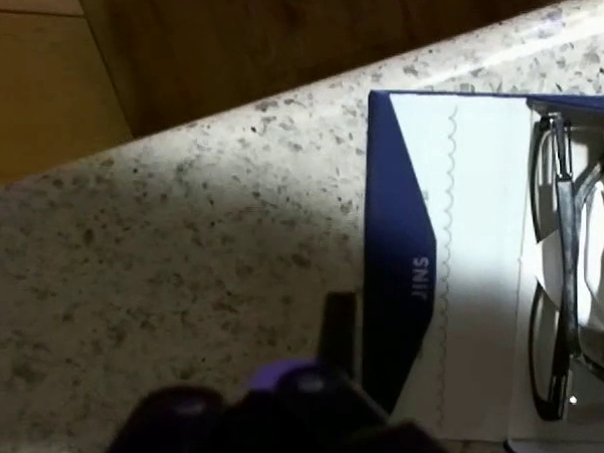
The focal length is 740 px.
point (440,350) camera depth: 14 in.
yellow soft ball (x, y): Yellow soft ball not found.
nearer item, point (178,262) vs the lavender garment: No lavender garment visible.
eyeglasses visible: Yes.
